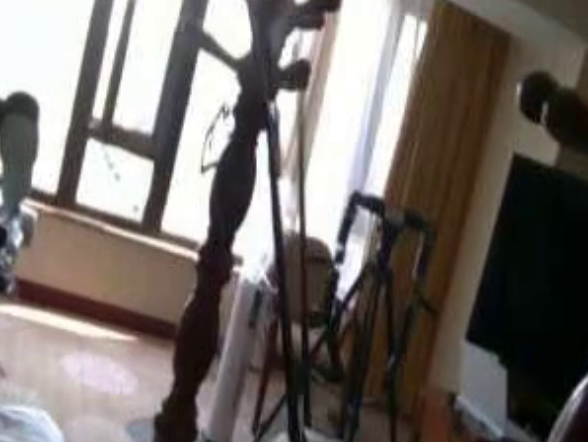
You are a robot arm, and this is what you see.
estimated depth of the spot at pixel 42,81: 4.15 metres
camera range to the spot at pixel 450,253: 5.14 metres
camera depth of the spot at pixel 133,316: 4.44 metres
the spot at pixel 322,117 to the spot at pixel 541,296 straight line: 1.81 metres
nearest pick (the spot at pixel 468,407, the spot at pixel 105,322): the spot at pixel 468,407
